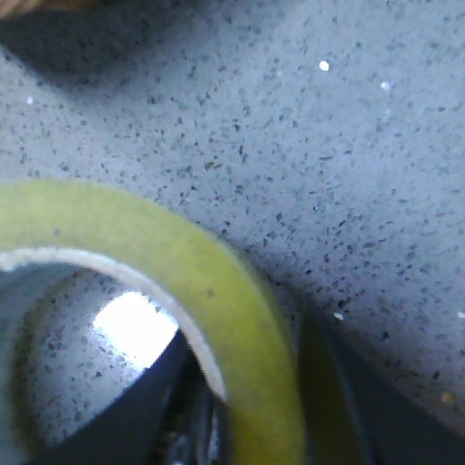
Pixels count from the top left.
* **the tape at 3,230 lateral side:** left
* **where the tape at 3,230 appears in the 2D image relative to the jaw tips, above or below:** above
